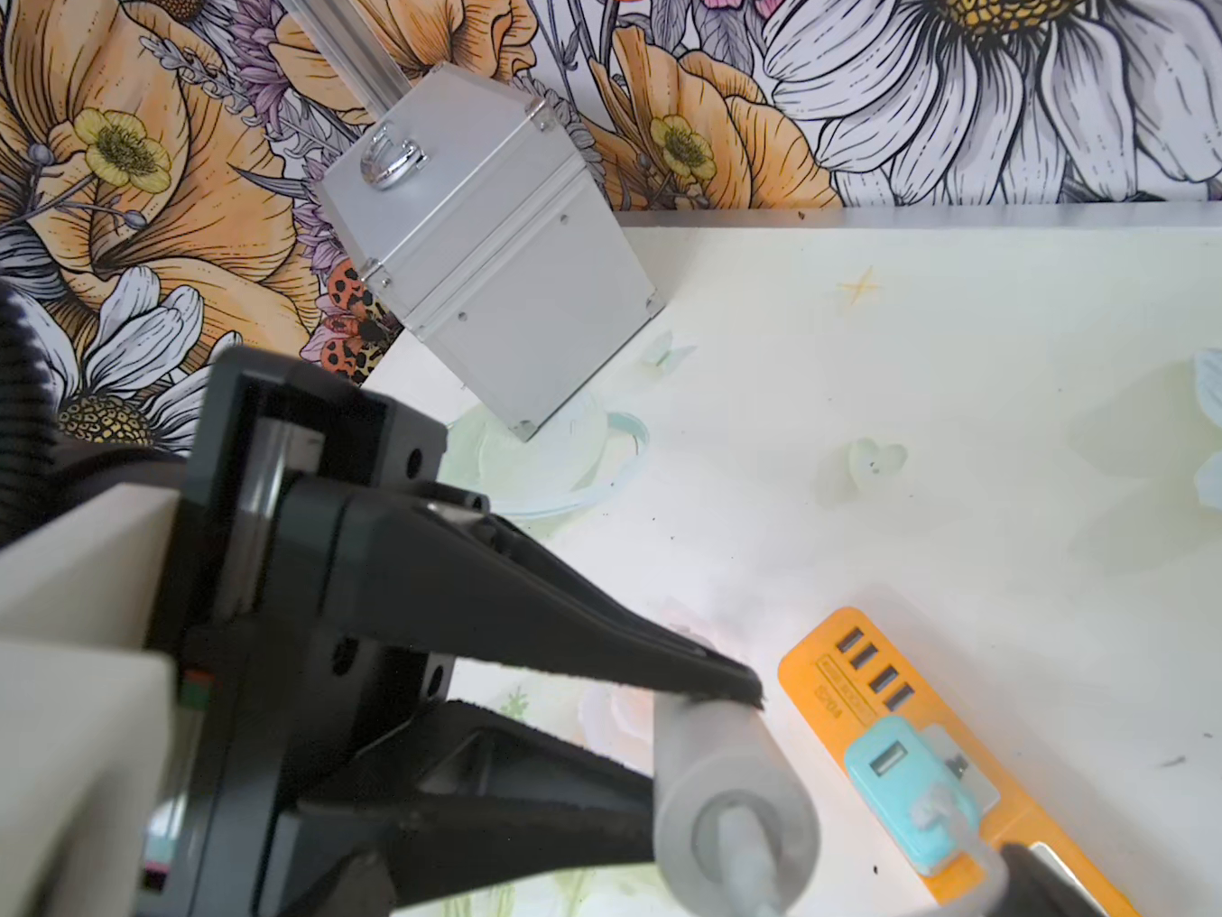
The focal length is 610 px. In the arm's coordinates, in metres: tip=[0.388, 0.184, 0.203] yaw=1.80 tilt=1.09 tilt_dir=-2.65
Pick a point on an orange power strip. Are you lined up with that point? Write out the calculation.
Orange power strip: pixel (847, 675)
Going straight down, the gripper lands at: (688, 871)
Offset right in the image ≈ -0.005 m, after correcting for the viewing angle (in raw pixels, the point is right of the landing spot)
Offset up in the image ≈ 0.084 m
Image right, in the arm's axes = (cos(yaw), sin(yaw)) = (cos(1.80), sin(1.80)) = (-0.227, 0.974)
Image up, in the arm's axes = (-sin(yaw), cos(yaw)) = (-0.974, -0.227)
Move = offset right * image right + offset up * image up = -0.005 * (-0.227, 0.974) + 0.084 * (-0.974, -0.227) = (-0.081, -0.024) m
Target = tip + move = (0.388, 0.184) + (-0.081, -0.024) = (0.307, 0.160) m
Distance to move = sqrt((-0.081)^2 + (-0.024)^2) = 0.084 m
Lined up (within 0.02 m)? 0.084 >= 0.02, so no
